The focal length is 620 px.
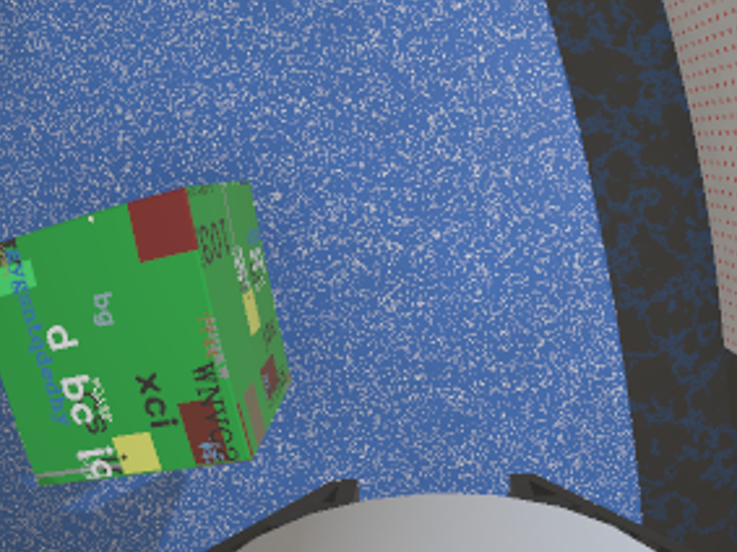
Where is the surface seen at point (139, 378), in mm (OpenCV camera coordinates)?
(-68, 28, 173)

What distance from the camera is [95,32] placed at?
0.225 meters

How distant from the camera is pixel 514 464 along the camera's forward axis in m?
0.246

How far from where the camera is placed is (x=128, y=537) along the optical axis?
10.44 inches

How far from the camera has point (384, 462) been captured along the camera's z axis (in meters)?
0.249

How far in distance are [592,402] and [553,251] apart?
6.6cm

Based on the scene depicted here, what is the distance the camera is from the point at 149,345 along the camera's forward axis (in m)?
0.171

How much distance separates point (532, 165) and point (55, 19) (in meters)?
0.203

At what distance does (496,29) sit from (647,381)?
771mm

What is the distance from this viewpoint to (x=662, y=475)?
2.861 feet

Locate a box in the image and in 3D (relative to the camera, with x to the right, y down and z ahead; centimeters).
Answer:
(136,337), at (-6.8, 1.6, 17.1)

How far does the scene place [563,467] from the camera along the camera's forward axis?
245mm

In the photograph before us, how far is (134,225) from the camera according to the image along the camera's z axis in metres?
0.165

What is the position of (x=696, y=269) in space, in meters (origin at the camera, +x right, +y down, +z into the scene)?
(0.474, -0.025, 0.813)
